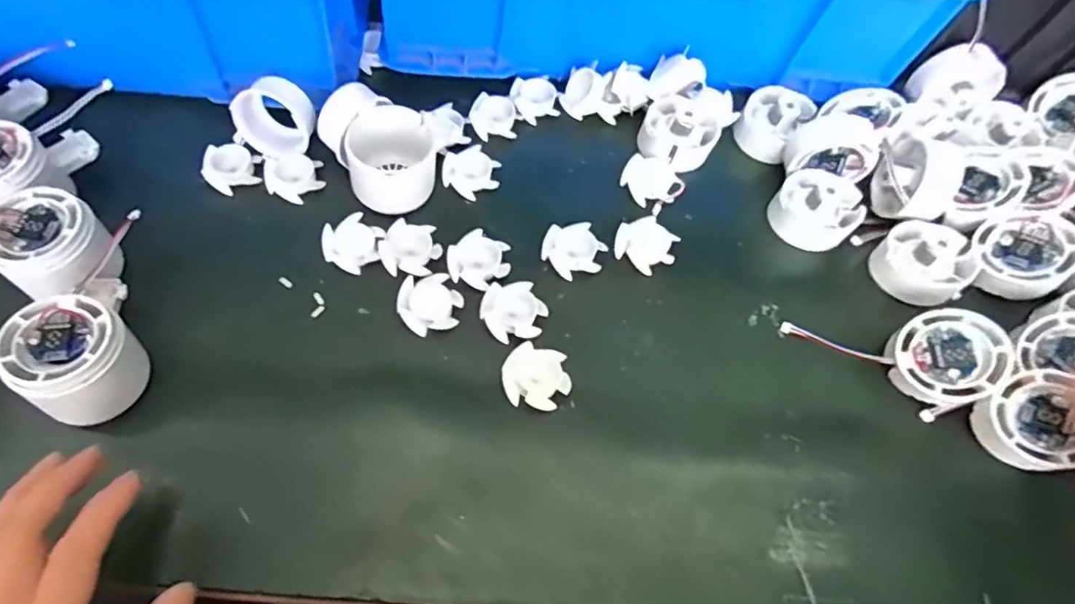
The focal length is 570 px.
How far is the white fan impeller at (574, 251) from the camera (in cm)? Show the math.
Endpoints: (540, 251), (607, 251)
Actual span: about 4.5 cm
Span in pixels = 607 - 540 = 67 px
Depth = focal length * actual span / span in pixels = 570 * 4.5 / 67 = 38.3 cm
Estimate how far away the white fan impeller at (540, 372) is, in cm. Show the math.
Endpoints: (501, 378), (571, 378)
Actual span: about 4.2 cm
Span in pixels = 571 - 501 = 70 px
Depth = focal length * actual span / span in pixels = 570 * 4.2 / 70 = 34.2 cm
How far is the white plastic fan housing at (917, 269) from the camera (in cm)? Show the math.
Endpoints: (867, 264), (980, 264)
Actual span: about 7.6 cm
Span in pixels = 980 - 867 = 113 px
Depth = focal length * actual span / span in pixels = 570 * 7.6 / 113 = 38.3 cm
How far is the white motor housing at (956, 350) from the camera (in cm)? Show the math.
Endpoints: (883, 355), (1014, 355)
Actual span: about 8.0 cm
Span in pixels = 1014 - 883 = 131 px
Depth = focal length * actual span / span in pixels = 570 * 8.0 / 131 = 34.8 cm
